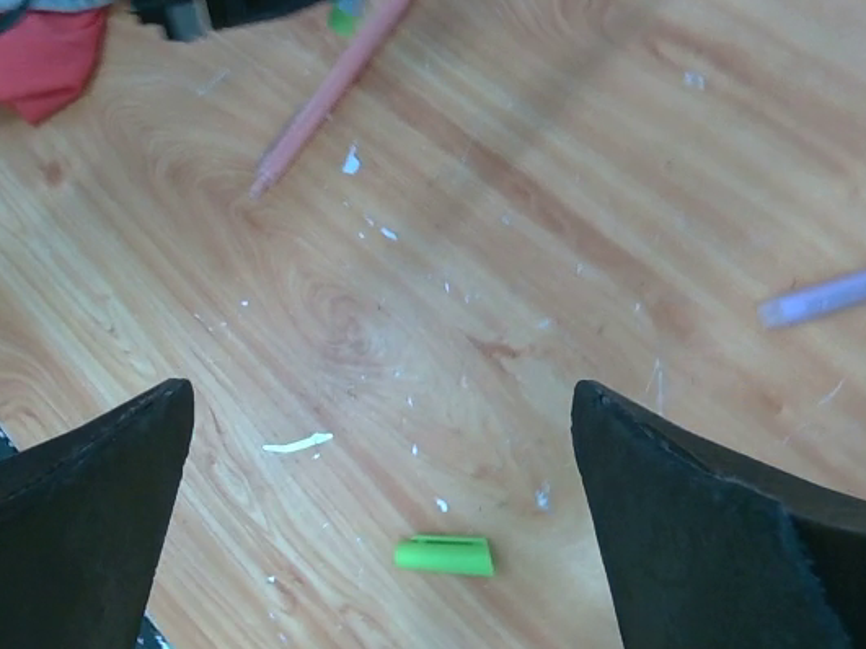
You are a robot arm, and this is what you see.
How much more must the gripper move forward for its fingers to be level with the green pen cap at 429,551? The green pen cap at 429,551 lies ahead of the gripper tips, along the gripper axis, by 1.3 cm.
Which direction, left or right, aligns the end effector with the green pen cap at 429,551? In this image, the green pen cap at 429,551 sits on the gripper's right.
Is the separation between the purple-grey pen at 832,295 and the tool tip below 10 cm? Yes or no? No.
